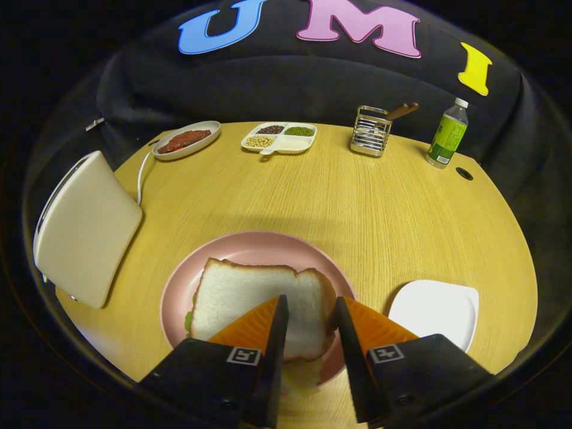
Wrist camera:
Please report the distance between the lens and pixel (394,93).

15.6 inches

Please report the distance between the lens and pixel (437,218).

9.7 inches

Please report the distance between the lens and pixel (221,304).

5.6 inches

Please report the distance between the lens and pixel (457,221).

9.4 inches

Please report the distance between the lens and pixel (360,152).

14.6 inches

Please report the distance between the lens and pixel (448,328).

4.9 inches

